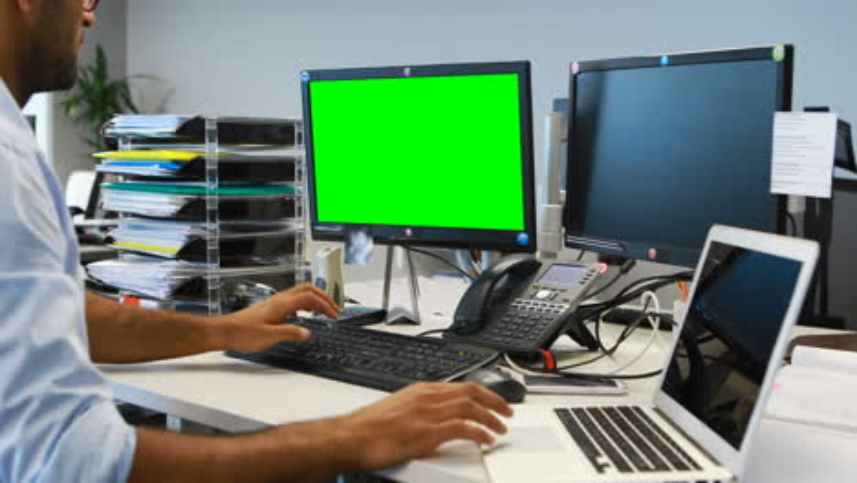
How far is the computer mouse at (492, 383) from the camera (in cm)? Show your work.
Edge pixels: (469, 373), (524, 401)
Real size parallel to the image plane ≈ 8.2 cm
Apparent size = √((524 - 469)² + (401 - 373)²) = 62 px
Focal length ≈ 840 px
Distance = focal length × real size / apparent size = 840 × 8.2 / 62 = 111.1 cm
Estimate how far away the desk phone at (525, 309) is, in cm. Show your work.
Edge pixels: (446, 336), (606, 266)
Real size parallel to the image plane ≈ 29.8 cm
Apparent size = √((606 - 446)² + (336 - 266)²) = 175 px
Distance = focal length × real size / apparent size = 840 × 29.8 / 175 = 143.0 cm
